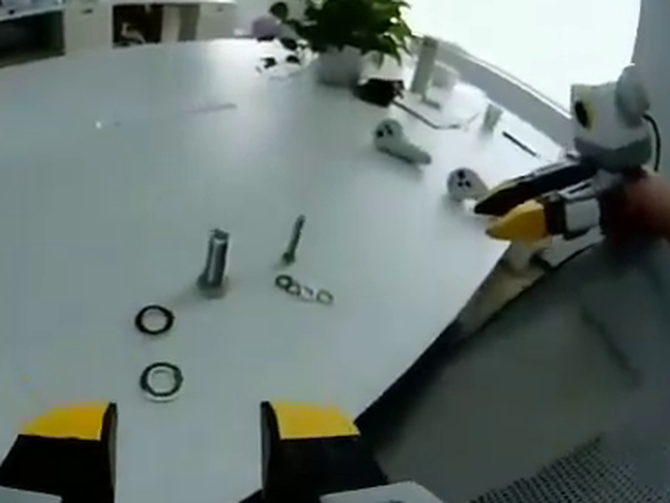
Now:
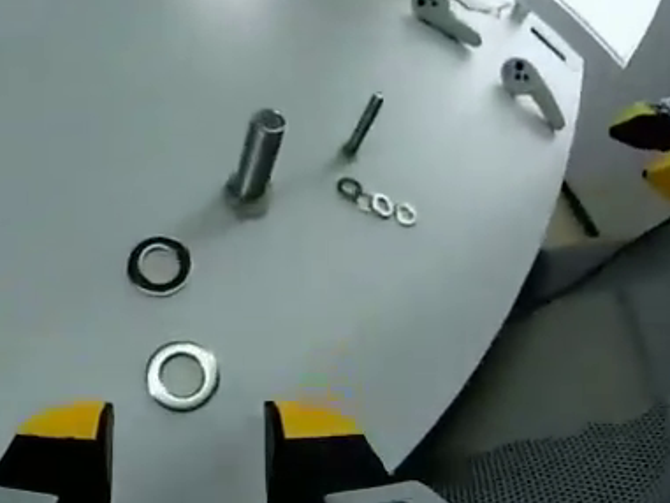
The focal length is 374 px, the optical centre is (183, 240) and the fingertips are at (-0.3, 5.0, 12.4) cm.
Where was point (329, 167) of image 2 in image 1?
[274, 266]
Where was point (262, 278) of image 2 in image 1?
[218, 332]
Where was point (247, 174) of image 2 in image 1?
[210, 269]
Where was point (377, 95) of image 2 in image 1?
[303, 215]
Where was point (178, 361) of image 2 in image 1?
[162, 374]
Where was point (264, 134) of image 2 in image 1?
[216, 244]
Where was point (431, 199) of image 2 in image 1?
[350, 286]
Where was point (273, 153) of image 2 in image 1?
[222, 257]
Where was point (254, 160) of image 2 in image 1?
[213, 261]
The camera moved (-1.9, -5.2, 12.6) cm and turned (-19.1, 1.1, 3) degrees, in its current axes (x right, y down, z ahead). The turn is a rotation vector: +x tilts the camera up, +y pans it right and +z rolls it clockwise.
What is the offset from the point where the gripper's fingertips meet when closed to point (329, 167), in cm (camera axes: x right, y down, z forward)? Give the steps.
Match in image 1: (274, 266)
Lens distortion: too large to triangulate
Estimated depth ≈ 25.1 cm
Right of the camera ≈ 10.5 cm
Down from the camera ≈ -5.2 cm
From the fingertips = (right, down, depth) - fingertips = (10.5, -5.2, 25.1) - (-0.3, 5.0, 12.4) = (10.8, -10.2, 12.7) cm
Would closing now pinch that exact spot? no
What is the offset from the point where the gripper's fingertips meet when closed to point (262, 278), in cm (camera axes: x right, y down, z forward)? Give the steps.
Match in image 1: (218, 332)
Lens distortion: small
With the camera's turn undone = (218, 332) rotated by (19.1, -1.1, -3) degrees = (211, 204)
Disparity in y = 204 - 278 = -74 px
Pixels from centre = 204 - 240 = -36 px
Depth = (focal length * move down - pixels from centre * move ahead) / disparity = (374 * (-5.2) - (-36) * 12.6) / (-74) = (-1944.8 - (-453.6)) / (-74) = -1491.2 / (-74) = 20.2 cm
Right of the camera = (x - centre x) * depth / focal length = (262 - 183) * 20.2 / 374 = 4.3 cm
Down from the camera = (y - centre y) * depth / focal length = (278 - 240) * 20.2 / 374 = 2.1 cm
From the fingertips = (right, down, depth) - fingertips = (4.3, 2.1, 20.2) - (-0.3, 5.0, 12.4) = (4.6, -2.9, 7.8) cm
Would closing now pinch that exact spot? no
